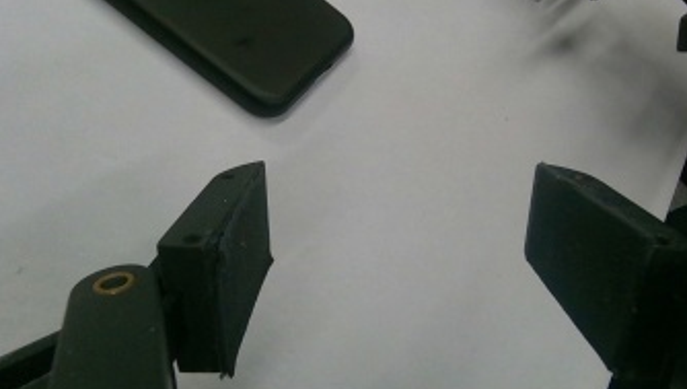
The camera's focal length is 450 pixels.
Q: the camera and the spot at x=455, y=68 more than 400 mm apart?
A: No.
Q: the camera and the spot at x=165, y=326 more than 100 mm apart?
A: No.
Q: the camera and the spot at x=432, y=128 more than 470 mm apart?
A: No.
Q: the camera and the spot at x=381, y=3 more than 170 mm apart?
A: Yes.
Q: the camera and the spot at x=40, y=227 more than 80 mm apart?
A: Yes.
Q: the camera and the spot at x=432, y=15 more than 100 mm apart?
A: Yes.
